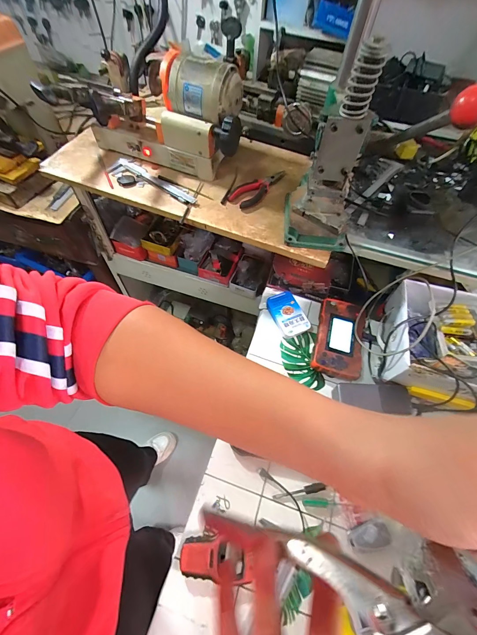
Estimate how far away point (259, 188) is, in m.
0.625
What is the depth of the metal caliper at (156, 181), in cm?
61.9
